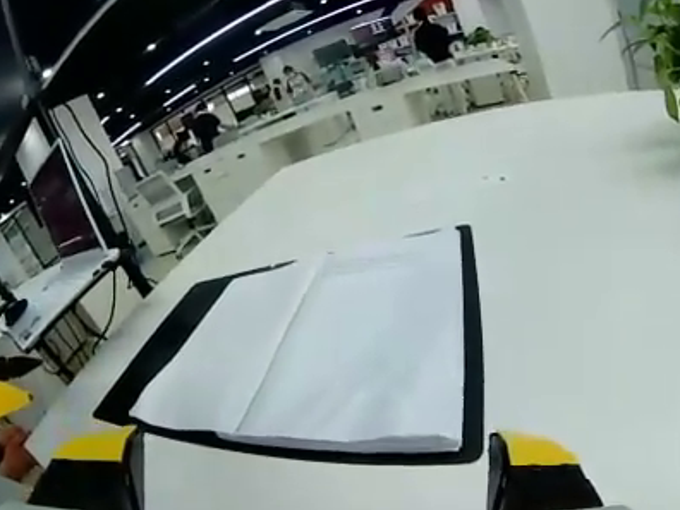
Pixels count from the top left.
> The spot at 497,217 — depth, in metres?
0.450
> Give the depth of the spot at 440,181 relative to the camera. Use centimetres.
62.9
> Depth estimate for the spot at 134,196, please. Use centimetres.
322.4
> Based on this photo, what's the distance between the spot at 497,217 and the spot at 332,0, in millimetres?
6575
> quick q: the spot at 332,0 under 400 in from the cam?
yes
